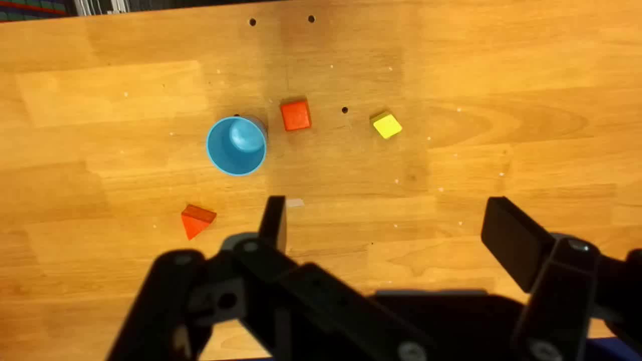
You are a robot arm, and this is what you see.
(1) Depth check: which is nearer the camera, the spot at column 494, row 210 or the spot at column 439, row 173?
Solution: The spot at column 494, row 210
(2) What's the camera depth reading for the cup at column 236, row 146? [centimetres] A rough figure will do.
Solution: ~55 centimetres
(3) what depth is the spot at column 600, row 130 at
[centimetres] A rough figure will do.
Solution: ~53 centimetres
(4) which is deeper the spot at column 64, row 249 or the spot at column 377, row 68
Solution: The spot at column 64, row 249
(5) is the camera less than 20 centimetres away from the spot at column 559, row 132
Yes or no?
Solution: No
